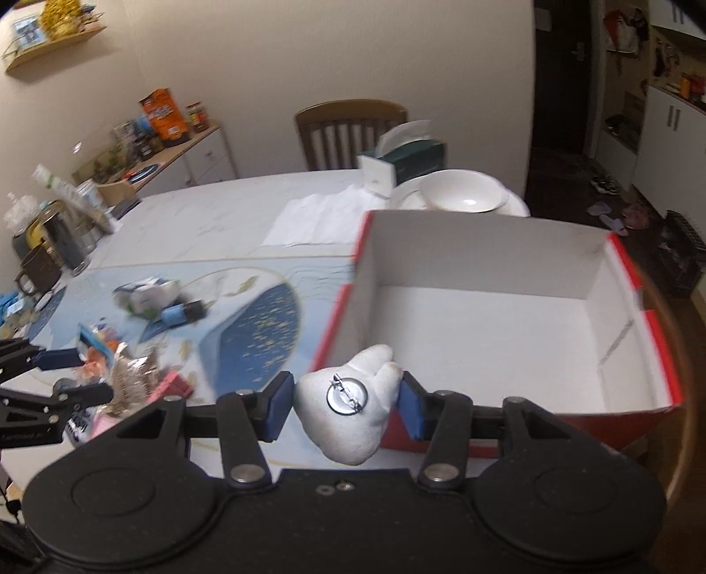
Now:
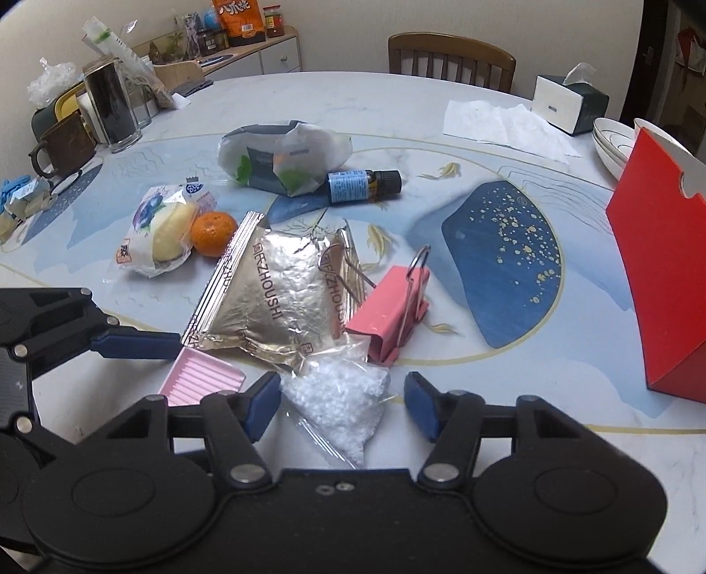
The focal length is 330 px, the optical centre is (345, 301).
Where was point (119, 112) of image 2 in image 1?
[69, 246]
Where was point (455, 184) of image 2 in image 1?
[245, 296]
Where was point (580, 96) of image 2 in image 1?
[391, 164]
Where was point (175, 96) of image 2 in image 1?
[112, 221]
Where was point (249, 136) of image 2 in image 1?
[123, 292]
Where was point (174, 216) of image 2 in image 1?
hidden
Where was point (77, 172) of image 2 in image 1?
[51, 291]
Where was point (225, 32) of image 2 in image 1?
[157, 136]
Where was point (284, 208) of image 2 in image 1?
[149, 331]
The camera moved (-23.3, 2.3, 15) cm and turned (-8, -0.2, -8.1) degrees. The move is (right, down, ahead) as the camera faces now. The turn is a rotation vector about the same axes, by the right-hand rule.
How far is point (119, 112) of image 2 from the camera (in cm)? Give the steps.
Same point in image 1: (69, 246)
Lens distortion: too large to triangulate
Depth: about 38.3 cm
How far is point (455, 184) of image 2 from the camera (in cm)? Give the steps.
Same point in image 1: (245, 296)
Lens distortion: too large to triangulate
Depth: about 28.4 cm
